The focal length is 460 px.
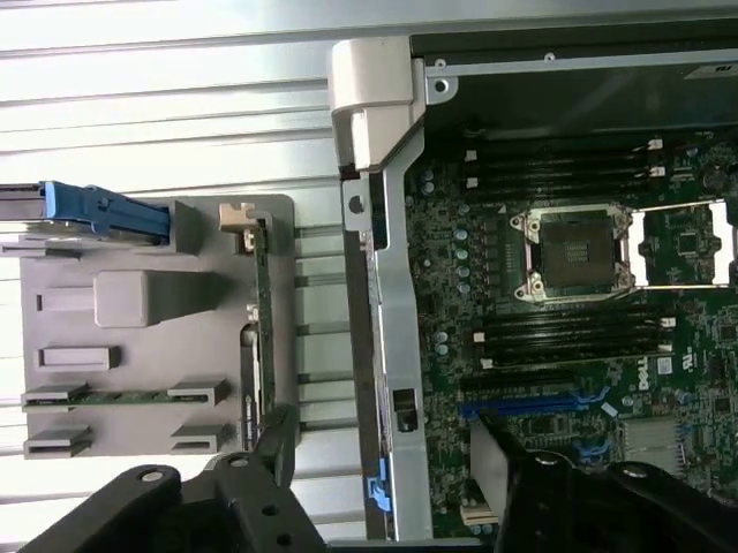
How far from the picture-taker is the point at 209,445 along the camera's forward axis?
1.133 ft

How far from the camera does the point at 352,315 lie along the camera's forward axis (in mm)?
353

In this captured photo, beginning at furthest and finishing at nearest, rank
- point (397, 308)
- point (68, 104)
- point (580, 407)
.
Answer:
point (68, 104), point (580, 407), point (397, 308)

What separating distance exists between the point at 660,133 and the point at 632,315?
14.3 centimetres

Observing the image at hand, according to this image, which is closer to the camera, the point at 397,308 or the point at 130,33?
the point at 397,308

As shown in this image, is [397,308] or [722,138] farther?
[722,138]

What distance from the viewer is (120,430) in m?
0.36

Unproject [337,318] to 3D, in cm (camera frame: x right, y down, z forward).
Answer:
(-2.5, 3.0, 37.2)

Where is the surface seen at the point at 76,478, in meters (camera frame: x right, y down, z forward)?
(-0.241, 0.163, 0.371)

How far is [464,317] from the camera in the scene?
0.35 metres

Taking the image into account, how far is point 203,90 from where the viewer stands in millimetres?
367

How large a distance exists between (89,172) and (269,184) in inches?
5.84

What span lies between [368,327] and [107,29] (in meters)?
0.32

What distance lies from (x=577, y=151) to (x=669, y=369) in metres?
0.19

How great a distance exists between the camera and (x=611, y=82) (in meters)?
0.23

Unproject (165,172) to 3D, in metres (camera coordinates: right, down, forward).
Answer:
(-0.165, -0.090, 0.369)

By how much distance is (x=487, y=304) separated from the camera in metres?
0.35

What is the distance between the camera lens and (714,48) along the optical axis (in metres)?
0.21

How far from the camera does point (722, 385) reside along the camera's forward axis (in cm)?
36.0

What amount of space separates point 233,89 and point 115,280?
21.4 centimetres

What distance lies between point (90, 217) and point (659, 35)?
282 mm

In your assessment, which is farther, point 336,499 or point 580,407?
point 336,499

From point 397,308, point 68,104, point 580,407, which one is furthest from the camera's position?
point 68,104
